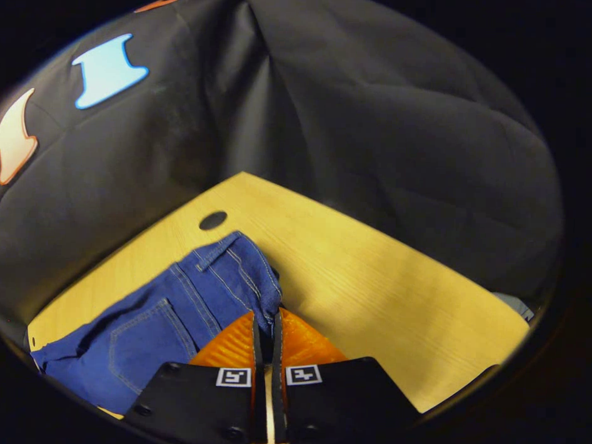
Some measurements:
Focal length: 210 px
Seen from the camera, of the point at <227, 166> and the table located at <378, 292> the further one is the point at <227, 166>.
Comparing the back pocket located at <141, 341> and the point at <105, 240>, the more distant object is the point at <105, 240>.
The point at <430, 239> has a depth from the camera of 555 mm.
The point at <182, 283> is at a depth of 187 mm.
